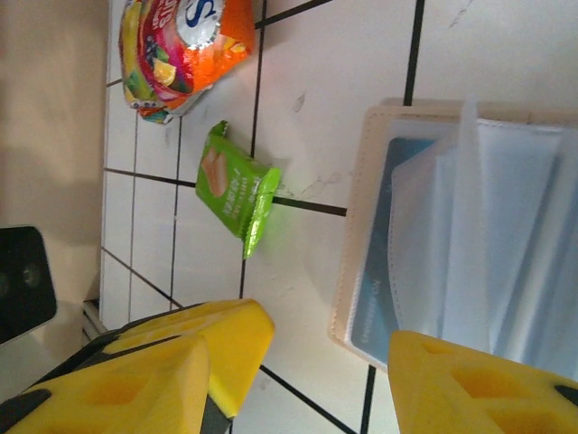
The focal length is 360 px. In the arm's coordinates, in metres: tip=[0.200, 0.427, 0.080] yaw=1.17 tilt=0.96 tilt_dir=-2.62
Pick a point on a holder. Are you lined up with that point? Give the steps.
Holder: at (359, 226)
Spot straight below the gripper: (424, 314)
Offset right in the picture ~ -0.028 m
Offset up in the picture ~ 0.035 m
Picture right, in the arm's axes = (cos(yaw), sin(yaw)) = (cos(1.17), sin(1.17)) = (0.390, 0.921)
Picture up, in the arm's axes = (-sin(yaw), cos(yaw)) = (-0.921, 0.390)
Move = offset right * picture right + offset up * picture up = -0.028 * (0.390, 0.921) + 0.035 * (-0.921, 0.390) = (-0.043, -0.012) m
Target = tip + move = (0.200, 0.427) + (-0.043, -0.012) = (0.157, 0.415) m
Length of the move = sqrt((-0.043)**2 + (-0.012)**2) = 0.045 m
Lined up (within 0.02 m)? 0.045 >= 0.02, so no
